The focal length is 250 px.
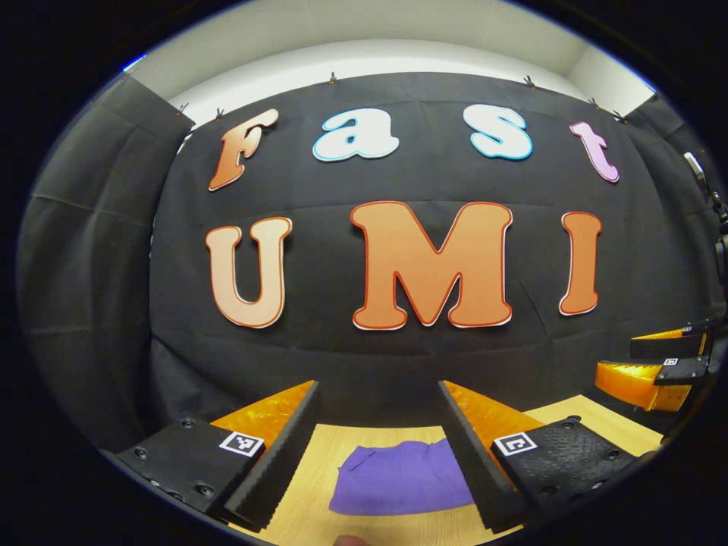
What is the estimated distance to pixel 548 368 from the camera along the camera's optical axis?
51.4 centimetres

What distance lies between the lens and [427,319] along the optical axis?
0.56 m

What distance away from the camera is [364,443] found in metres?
0.53

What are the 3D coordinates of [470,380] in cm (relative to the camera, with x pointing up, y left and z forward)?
(-33.0, -28.6, 55.2)

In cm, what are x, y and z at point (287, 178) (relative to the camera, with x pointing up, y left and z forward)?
(32.3, 23.2, 65.7)

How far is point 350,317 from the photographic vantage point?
0.60 meters

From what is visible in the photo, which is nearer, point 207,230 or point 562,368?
point 562,368

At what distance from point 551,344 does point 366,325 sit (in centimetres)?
53.6

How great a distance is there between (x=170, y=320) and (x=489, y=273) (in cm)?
109.9

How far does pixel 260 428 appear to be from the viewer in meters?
0.07

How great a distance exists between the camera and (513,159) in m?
0.52

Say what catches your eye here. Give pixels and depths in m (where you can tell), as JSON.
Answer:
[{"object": "light wooden table", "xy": [331, 447], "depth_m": 0.505}, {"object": "black cloth wall", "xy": [384, 356], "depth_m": 0.585}, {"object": "purple garment", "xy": [401, 480]}]

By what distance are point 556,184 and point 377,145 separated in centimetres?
54.2

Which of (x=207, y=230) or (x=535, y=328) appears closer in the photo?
(x=535, y=328)

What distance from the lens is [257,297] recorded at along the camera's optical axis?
0.67 meters

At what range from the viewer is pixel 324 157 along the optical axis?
2.108 ft

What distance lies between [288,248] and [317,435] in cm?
63.8
